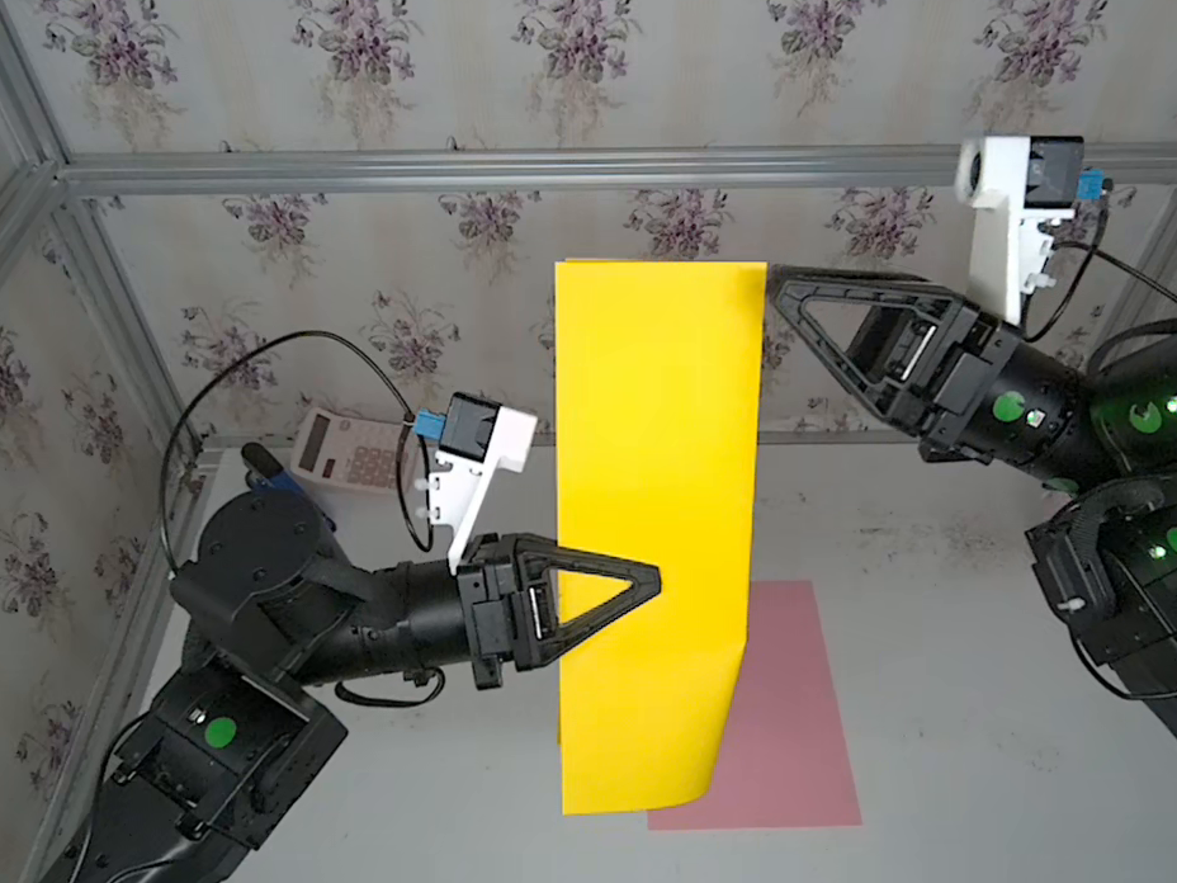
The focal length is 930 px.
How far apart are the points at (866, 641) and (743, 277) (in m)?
0.67
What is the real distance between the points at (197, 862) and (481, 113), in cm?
77.9
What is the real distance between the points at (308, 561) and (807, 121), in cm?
78.2
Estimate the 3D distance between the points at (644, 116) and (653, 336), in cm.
58.6
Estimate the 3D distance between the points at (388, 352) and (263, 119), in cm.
30.6
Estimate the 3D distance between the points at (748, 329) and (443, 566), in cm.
20.1
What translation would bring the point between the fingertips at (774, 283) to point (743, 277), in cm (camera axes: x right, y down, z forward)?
-1.3, -0.6, 1.2
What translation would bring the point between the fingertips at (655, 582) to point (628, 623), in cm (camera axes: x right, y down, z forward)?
-1.4, 2.2, 0.3
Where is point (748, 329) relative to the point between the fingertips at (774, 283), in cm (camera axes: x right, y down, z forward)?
-0.9, 1.8, 2.2
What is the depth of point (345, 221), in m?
1.04
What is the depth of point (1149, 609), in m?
0.44
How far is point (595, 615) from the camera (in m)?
0.49
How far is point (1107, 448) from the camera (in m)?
0.43
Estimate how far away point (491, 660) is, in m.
0.46
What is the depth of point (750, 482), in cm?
49.4
